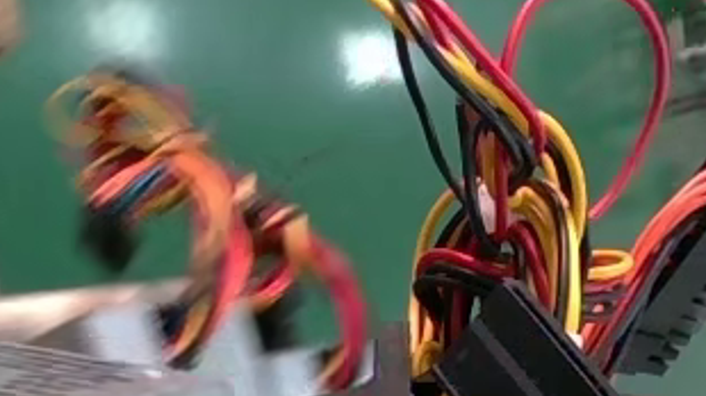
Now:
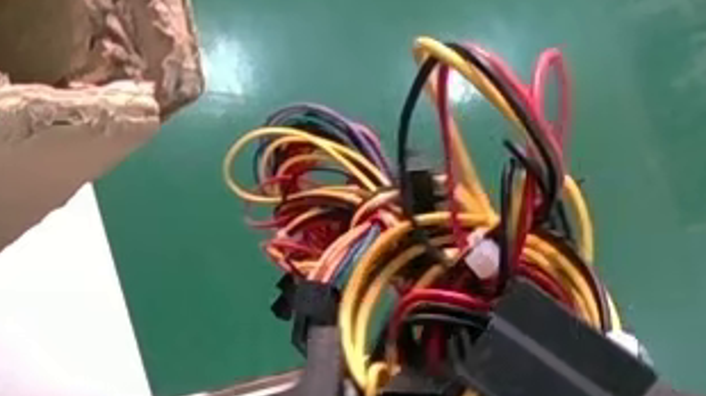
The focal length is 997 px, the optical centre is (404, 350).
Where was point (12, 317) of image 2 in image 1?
out of view
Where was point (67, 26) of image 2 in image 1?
out of view
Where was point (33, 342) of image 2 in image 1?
out of view
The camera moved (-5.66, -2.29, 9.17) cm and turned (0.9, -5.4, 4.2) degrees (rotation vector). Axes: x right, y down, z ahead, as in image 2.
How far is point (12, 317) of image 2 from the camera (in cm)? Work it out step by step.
In image 1: out of view, so can't triangulate
Depth by eye ≈ 48.0 cm
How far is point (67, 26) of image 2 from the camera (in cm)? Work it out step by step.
In image 1: out of view, so can't triangulate
Depth by eye ≈ 28.3 cm
